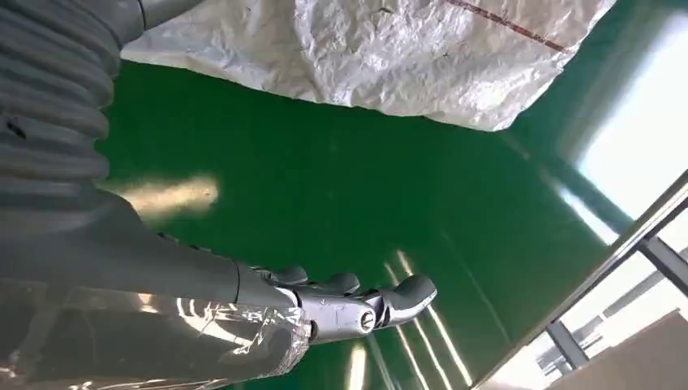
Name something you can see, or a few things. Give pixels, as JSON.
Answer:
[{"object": "wrinkled white bag", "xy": [381, 57]}]

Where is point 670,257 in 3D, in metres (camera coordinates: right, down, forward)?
(2.097, 0.392, 2.247)

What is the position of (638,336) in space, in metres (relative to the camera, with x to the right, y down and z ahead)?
(1.850, 0.886, 2.197)

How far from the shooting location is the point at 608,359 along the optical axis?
2378mm

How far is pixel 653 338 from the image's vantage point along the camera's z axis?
6.963 ft

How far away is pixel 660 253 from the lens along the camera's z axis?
2.294 m

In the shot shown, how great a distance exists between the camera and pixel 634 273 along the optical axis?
2.460 m

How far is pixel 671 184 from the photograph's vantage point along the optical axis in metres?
0.470

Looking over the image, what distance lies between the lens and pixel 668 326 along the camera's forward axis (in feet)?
6.723

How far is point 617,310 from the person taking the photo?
2.597 m

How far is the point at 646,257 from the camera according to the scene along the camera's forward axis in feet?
7.810
